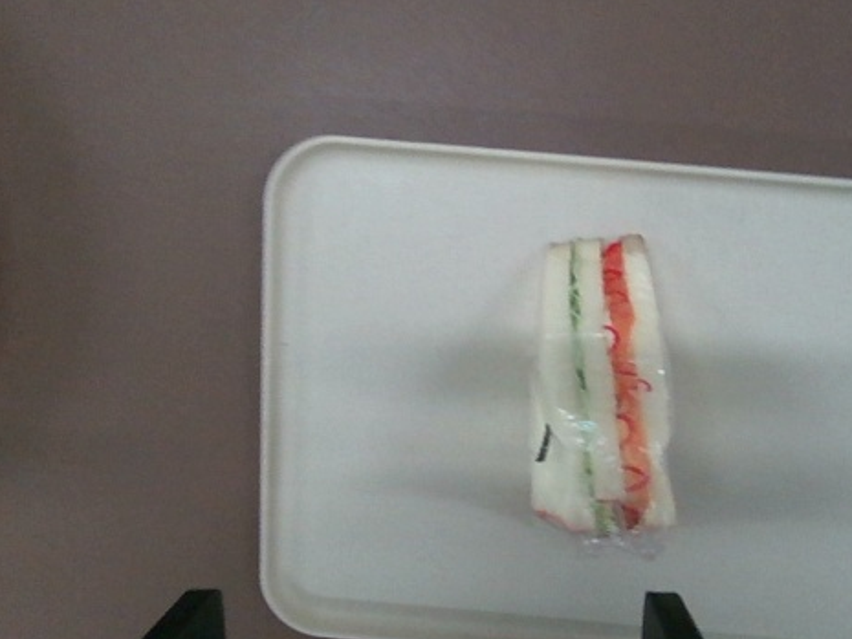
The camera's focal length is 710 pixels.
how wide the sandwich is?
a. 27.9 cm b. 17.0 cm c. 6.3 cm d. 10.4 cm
c
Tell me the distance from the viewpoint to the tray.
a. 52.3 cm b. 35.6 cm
b
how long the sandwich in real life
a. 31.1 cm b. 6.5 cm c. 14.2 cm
c
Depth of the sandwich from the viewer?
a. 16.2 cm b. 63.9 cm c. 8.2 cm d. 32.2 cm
d
